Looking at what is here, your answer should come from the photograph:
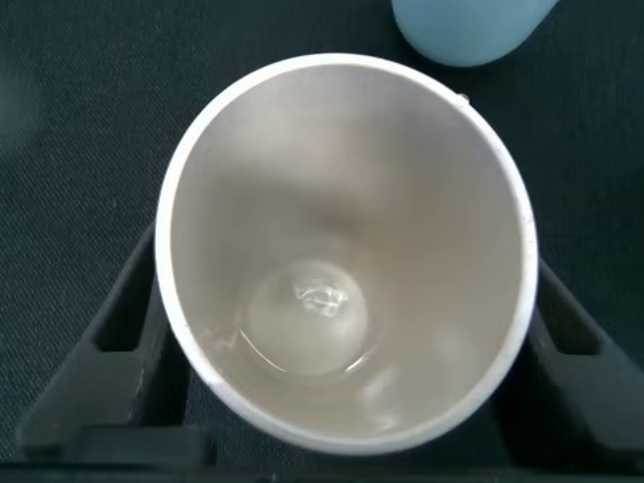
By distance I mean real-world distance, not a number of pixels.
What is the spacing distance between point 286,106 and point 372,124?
0.020 meters

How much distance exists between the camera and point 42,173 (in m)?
0.192

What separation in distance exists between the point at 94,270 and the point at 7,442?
76 mm

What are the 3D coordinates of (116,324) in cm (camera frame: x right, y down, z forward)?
(-4.0, 1.6, 8.1)

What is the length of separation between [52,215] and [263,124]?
0.145 metres

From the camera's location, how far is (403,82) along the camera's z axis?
0.286 ft

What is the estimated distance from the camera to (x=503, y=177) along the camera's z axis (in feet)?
0.277

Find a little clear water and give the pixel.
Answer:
(310,315)

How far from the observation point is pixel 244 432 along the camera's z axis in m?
0.165

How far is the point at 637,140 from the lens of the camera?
0.208m

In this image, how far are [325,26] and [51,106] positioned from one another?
140 mm

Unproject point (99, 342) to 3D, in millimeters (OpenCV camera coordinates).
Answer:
(-41, 19, 76)

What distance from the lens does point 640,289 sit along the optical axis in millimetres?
192

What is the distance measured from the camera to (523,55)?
21.5 centimetres

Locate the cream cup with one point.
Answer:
(404,161)

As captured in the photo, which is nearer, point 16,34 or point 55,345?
point 55,345

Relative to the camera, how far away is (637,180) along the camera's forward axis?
203mm

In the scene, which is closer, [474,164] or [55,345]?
[474,164]
